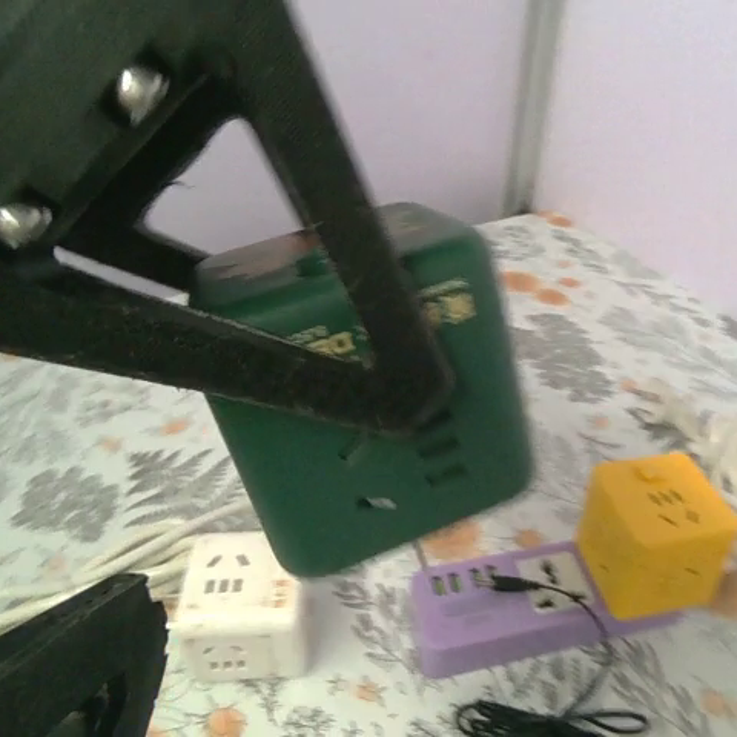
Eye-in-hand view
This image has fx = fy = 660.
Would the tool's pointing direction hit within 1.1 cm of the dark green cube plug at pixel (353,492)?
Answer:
No.
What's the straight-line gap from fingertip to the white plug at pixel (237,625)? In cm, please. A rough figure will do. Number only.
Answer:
25
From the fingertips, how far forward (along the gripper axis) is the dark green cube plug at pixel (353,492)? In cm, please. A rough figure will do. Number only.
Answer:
3
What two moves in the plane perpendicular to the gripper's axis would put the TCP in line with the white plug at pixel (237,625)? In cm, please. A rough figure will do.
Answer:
left: 11, down: 16
